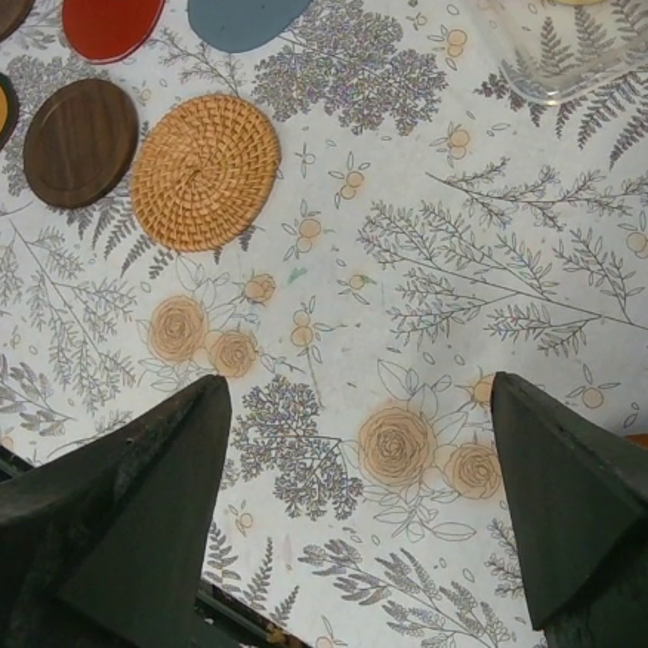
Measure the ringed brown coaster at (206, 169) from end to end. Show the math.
Physical size: about 9.8 cm
Edges: (177, 248), (232, 97)
Size in pixels = sqrt((232 - 177)^2 + (248 - 97)^2) = 161 px
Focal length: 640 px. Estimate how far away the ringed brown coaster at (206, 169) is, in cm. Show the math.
Distance from the camera = focal length * physical size / size in pixels = 640 * 9.8 / 161 = 39.0 cm
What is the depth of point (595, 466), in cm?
8.8
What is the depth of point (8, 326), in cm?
41.6
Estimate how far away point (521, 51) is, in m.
0.339
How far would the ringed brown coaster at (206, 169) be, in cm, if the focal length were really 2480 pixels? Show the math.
Distance from the camera = focal length * physical size / size in pixels = 2480 * 9.8 / 161 = 151.0 cm
